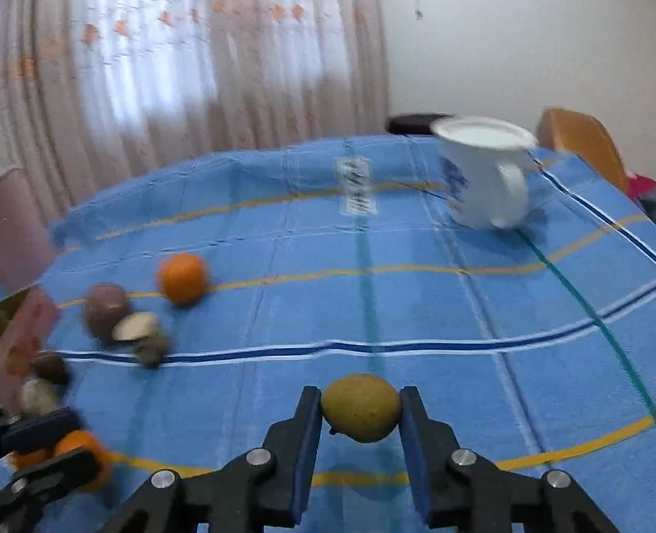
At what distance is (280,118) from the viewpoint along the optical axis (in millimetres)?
1568

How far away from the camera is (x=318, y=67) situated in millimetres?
1695

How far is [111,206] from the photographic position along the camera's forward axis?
449 mm

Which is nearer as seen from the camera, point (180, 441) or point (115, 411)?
point (180, 441)

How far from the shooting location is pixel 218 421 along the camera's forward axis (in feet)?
0.511

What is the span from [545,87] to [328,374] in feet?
7.920

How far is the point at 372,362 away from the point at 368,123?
7.460 feet

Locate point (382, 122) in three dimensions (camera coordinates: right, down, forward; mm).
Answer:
(389, -1117, 2263)

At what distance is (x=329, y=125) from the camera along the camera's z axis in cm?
191.5

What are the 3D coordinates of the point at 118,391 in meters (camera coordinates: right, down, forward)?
(-0.155, 0.082, 0.183)

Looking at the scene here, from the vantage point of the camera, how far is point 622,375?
12.1cm

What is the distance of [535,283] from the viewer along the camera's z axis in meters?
0.210

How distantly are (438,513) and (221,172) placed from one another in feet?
1.441

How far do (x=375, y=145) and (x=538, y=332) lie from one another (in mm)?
297

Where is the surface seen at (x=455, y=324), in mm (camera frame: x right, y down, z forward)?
(81, 36, 191)

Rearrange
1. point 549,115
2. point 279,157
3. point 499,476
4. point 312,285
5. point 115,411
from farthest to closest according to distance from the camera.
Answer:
point 549,115, point 279,157, point 312,285, point 115,411, point 499,476

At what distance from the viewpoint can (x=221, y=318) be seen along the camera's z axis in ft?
0.756

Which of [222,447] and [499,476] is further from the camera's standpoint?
[222,447]

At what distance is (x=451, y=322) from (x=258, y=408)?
13.0 centimetres

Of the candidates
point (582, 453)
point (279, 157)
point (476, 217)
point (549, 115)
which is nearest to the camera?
point (582, 453)

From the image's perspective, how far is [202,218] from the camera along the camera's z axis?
1.301 ft

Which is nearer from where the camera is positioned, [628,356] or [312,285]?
[628,356]

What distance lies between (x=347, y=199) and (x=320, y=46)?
6.045 ft
